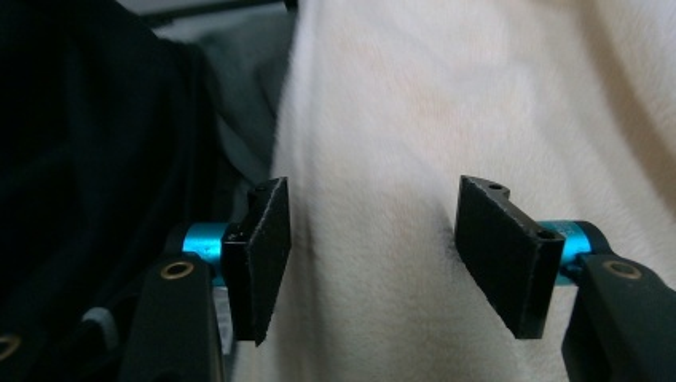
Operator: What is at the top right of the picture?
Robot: Soft, fuzzy cream fabric
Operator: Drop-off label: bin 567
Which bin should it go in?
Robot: Bin 567
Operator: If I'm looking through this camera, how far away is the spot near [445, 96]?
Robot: 14.4 cm
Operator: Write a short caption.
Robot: A robot gripper hovers open over a soft, pale blanket beside dark cloth.
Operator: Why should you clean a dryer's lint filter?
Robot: Built-up lint blocks the airflow and can become a fire hazard.
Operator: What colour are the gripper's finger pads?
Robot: Black
